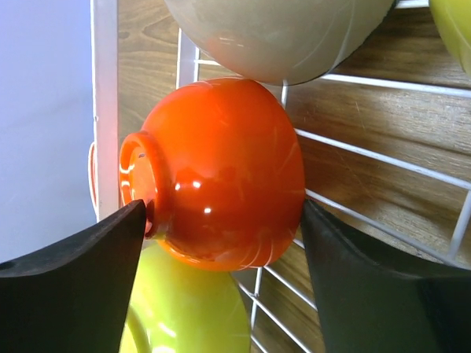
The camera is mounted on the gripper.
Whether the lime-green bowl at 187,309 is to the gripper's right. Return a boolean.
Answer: false
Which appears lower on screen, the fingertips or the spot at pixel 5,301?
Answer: the spot at pixel 5,301
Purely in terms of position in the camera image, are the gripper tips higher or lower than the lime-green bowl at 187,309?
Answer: higher
